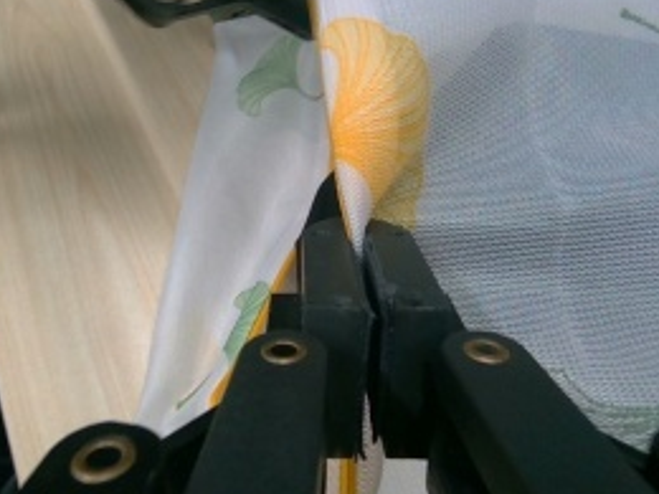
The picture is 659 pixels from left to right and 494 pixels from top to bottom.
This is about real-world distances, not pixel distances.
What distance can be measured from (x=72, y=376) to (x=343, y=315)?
194 mm

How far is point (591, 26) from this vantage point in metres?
0.214

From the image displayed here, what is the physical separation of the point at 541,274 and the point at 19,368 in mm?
218

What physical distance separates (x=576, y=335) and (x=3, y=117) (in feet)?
1.019

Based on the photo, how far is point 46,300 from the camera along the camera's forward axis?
0.248 meters

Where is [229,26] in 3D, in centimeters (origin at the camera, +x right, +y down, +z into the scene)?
(-5.5, -12.0, 29.4)

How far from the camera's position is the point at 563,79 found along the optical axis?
20.6 centimetres

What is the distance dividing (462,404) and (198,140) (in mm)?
234

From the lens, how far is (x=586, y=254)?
19.2cm

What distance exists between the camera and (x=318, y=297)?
0.081 m

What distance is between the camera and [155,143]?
278mm

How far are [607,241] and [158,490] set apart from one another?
0.589 feet

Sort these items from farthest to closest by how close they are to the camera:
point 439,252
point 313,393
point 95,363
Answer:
point 95,363 > point 439,252 > point 313,393

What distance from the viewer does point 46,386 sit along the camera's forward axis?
231 millimetres

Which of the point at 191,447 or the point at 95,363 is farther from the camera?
the point at 95,363

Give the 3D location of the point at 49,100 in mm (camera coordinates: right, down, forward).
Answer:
(-161, -84, 305)

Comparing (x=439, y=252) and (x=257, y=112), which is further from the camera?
(x=257, y=112)

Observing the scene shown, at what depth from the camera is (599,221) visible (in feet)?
0.635

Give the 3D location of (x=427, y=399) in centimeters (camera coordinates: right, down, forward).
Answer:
(1.4, 2.2, 8.1)

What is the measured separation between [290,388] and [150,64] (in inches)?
11.21

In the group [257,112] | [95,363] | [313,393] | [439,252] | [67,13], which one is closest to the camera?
[313,393]

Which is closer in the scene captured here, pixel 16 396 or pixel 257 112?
pixel 16 396

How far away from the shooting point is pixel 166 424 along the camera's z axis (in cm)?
21.3
